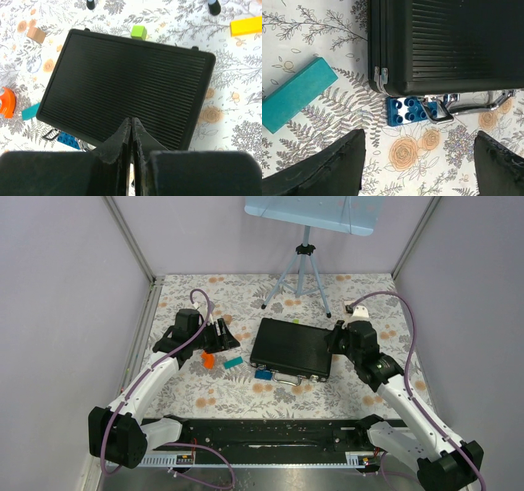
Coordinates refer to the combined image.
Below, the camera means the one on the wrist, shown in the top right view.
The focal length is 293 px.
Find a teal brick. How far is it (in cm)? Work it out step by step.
Position in the image: (295, 94)
Edge pixels: (285, 83), (305, 106)
Apparent size = sqrt((305 - 285)**2 + (106 - 83)**2) = 30 px
Actual size ~ 2.6 cm
Distance from the camera = focal length * actual size / apparent size = 293 * 2.6 / 30 = 25.4 cm
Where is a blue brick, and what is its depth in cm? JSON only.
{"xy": [411, 111], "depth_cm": 33.0}
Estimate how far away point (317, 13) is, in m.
0.268
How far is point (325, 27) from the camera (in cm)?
27.4
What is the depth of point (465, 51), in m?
0.294
